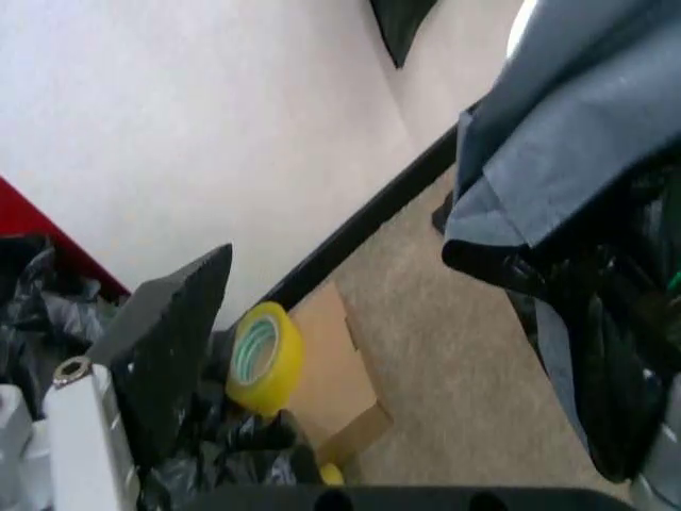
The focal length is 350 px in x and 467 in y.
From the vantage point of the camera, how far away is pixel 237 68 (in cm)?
45.7

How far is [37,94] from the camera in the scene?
0.40 m

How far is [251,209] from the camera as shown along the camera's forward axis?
1.805 feet

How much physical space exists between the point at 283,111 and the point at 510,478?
1.461ft

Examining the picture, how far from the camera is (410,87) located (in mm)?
545

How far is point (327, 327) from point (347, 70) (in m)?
0.28

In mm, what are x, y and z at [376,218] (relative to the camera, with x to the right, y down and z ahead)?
(70, -56, 632)

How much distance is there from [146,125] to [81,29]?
97 millimetres

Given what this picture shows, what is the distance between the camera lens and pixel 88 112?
0.42m

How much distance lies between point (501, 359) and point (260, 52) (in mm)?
429

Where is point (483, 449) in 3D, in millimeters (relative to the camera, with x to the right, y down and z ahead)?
(163, 159, 385)

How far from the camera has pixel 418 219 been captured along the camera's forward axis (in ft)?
1.98

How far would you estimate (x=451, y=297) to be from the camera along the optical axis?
0.50 m

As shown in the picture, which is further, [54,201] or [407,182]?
[407,182]

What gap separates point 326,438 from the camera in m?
0.42

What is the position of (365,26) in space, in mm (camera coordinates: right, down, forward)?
(39, -247, 486)

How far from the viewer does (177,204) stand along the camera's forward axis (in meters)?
0.51

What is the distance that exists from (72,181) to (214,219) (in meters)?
0.18

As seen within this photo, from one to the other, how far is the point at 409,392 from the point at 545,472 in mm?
163

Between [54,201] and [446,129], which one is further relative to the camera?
[446,129]
